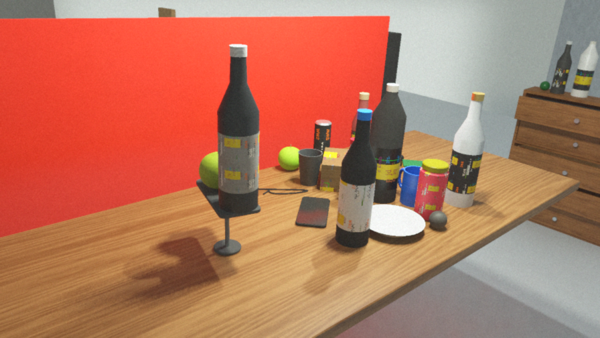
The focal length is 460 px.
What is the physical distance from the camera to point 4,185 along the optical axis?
45.43 inches

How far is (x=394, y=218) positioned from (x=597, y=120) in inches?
76.47

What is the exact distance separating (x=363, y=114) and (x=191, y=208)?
0.51 metres

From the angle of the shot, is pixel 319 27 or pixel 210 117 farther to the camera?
pixel 319 27

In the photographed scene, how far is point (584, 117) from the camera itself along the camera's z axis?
2532mm

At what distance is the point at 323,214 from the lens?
1.15 meters

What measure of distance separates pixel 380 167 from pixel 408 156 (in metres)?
0.43

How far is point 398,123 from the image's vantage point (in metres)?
1.16

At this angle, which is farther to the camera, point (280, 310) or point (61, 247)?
point (61, 247)

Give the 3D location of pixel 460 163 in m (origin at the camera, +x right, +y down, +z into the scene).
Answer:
(0.416, -0.015, 1.204)

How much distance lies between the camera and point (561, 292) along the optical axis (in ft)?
7.53

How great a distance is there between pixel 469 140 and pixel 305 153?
1.460 ft

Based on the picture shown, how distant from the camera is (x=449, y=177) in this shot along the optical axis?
1243 mm

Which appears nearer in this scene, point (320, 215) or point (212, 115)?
point (320, 215)

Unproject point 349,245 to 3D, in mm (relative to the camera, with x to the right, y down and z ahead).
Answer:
(109, 169, 1026)

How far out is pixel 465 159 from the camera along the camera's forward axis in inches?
47.01

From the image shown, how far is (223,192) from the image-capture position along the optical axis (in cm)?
86.3
